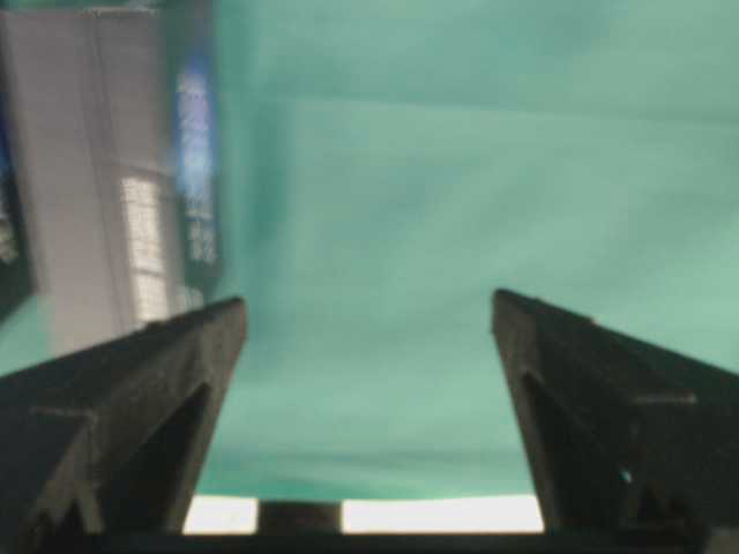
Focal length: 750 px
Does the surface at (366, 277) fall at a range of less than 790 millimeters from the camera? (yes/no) Yes
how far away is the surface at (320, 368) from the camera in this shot About 409 millimeters
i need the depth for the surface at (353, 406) About 418 millimeters
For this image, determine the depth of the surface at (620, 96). About 338 millimeters
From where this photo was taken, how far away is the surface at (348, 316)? About 394 millimeters
